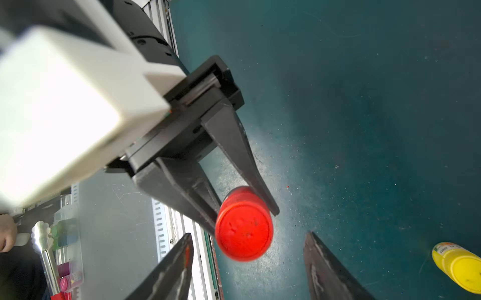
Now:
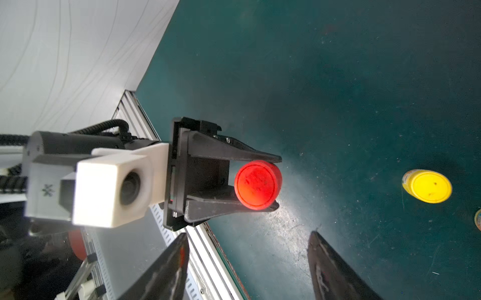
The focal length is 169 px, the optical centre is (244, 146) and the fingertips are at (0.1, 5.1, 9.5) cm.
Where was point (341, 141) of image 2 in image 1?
[387, 176]
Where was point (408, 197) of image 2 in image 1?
[431, 265]
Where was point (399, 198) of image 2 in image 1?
[420, 261]
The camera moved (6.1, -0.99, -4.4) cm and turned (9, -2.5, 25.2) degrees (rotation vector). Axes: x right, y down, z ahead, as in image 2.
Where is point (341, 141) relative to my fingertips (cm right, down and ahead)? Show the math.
Same point in image 1: (387, 176)
Lens distortion: small
Without the rotation = (387, 176) rotated by (-9, 2.5, -25.2) degrees = (407, 135)
Parallax in x = 407 − 341 = 66 px
Pixels from centre = 407 − 244 = 163 px
Depth = (focal length × move right − pixels from centre × move ahead) / parallax = (169 × 6.1 − 163 × (-4.4)) / 66 = (1030.9 − (-717.2)) / 66 = 1748.1 / 66 = 26.5 cm
Right of the camera = (x − centre x) × depth / focal length = (341 − 244) × 26.5 / 169 = 15.2 cm
Down from the camera = (y − centre y) × depth / focal length = (141 − 146) × 26.5 / 169 = -0.8 cm
From the fingertips = (right, down, depth) − fingertips = (15.2, -0.8, 26.5) − (0.1, 5.1, 9.5) = (15.1, -5.9, 17.0) cm
Between the fingers? no
